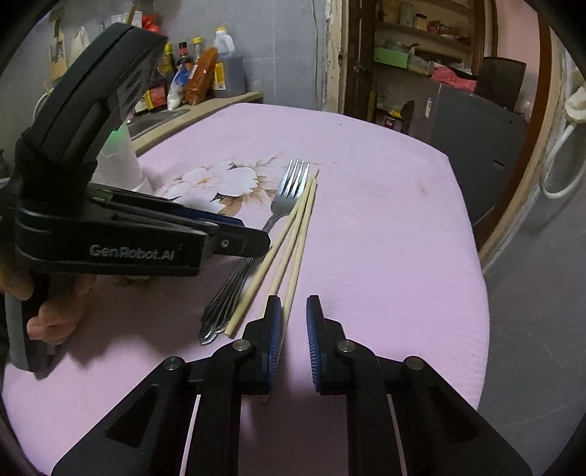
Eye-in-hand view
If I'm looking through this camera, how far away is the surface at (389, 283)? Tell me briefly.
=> 138 millimeters from the camera.
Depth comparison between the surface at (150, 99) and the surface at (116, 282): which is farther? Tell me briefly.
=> Looks like the surface at (150, 99).
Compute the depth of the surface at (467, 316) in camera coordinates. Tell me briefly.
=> 113 millimeters, roughly.
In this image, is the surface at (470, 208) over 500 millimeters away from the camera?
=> yes
